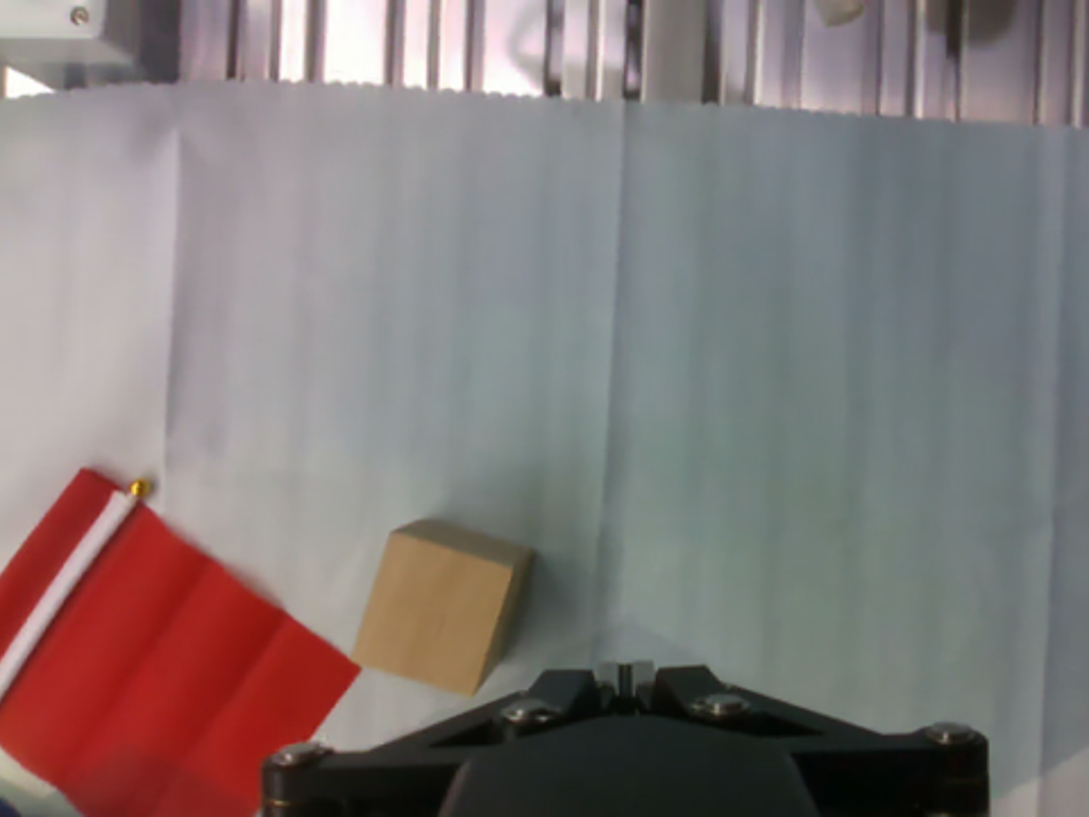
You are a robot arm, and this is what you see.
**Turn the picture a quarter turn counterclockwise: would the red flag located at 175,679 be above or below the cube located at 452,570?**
below

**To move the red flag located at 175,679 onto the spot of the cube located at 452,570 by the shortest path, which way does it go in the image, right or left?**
right

